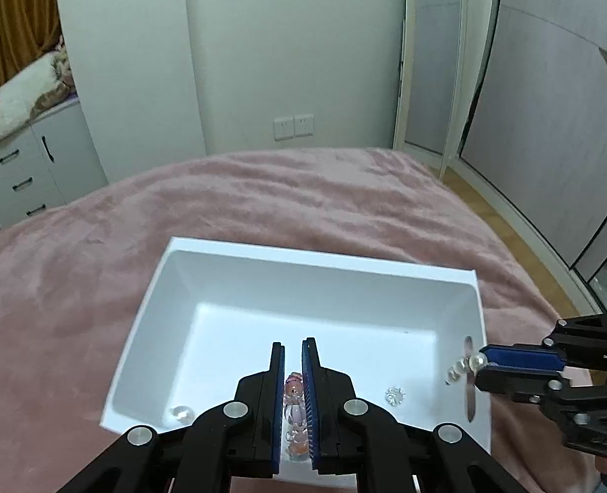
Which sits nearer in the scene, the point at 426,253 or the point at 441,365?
the point at 441,365

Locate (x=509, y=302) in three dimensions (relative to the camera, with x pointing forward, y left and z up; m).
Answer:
(0.321, -0.262, -0.065)

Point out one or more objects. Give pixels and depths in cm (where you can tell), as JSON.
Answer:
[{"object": "pink bedspread", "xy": [35, 328], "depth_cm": 28.2}, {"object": "coloured bead bracelet", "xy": [295, 408]}, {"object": "white box", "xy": [234, 289], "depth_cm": 30.2}]

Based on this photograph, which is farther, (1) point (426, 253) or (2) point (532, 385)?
(1) point (426, 253)

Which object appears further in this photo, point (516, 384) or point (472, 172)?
point (472, 172)

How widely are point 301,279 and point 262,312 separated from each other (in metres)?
0.082

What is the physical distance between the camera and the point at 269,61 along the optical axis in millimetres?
961

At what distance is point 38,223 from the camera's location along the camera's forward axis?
425 mm

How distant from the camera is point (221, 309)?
1.098ft

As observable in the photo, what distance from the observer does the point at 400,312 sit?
11.54 inches

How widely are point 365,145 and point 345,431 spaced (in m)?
1.469

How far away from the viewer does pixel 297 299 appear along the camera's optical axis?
0.300 m

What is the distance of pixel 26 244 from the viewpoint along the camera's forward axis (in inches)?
15.14

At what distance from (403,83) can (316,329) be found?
1.193 meters

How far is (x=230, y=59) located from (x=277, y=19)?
21.9 cm

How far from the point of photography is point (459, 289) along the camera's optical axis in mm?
250

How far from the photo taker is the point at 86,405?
0.236 m

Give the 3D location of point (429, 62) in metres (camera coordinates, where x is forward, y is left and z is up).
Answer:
(1.179, -0.603, 0.881)
